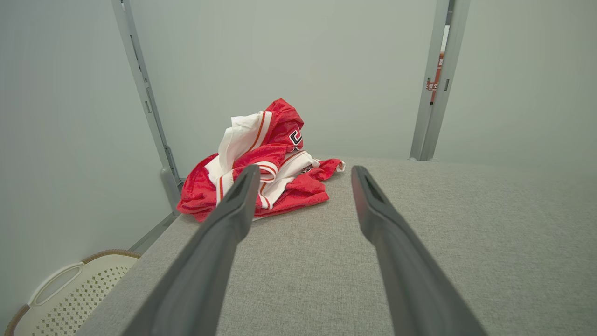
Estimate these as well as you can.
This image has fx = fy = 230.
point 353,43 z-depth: 66 centimetres
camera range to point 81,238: 52 centimetres
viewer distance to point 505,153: 69 centimetres
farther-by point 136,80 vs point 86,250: 9 centimetres
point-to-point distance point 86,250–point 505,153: 120 centimetres
